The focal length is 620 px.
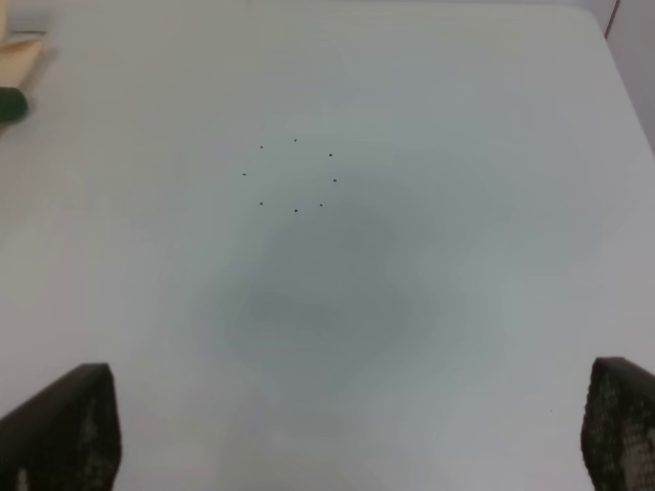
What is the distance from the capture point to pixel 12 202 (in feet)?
1.54

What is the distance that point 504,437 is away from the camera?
1.193 ft

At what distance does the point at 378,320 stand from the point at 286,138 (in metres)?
0.20

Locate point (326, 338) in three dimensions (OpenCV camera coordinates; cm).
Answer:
(-0.2, 5.9, 40.2)

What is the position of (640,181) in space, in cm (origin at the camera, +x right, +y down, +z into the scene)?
(25.3, -5.3, 51.3)

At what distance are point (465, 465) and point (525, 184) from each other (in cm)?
24.5

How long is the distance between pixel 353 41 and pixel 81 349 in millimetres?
404

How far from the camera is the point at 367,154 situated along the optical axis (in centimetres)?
52.0

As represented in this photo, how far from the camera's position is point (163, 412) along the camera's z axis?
36.4 cm

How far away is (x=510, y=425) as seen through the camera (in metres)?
0.37

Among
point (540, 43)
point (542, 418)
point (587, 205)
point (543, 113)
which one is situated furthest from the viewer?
point (540, 43)

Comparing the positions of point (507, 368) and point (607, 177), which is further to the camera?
point (607, 177)

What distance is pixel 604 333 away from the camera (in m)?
0.41

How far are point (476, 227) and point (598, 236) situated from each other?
9.0cm

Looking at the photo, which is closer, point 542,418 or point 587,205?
point 542,418

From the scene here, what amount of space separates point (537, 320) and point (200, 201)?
0.26 metres

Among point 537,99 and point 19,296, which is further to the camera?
point 537,99

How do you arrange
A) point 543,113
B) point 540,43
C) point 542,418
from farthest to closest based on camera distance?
point 540,43 > point 543,113 > point 542,418

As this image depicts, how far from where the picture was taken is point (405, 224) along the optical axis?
0.47 meters

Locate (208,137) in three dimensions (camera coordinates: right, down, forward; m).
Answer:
(-0.102, -0.092, 0.526)

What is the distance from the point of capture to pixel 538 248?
460 mm

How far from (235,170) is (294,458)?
242mm

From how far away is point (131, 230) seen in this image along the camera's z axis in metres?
0.46
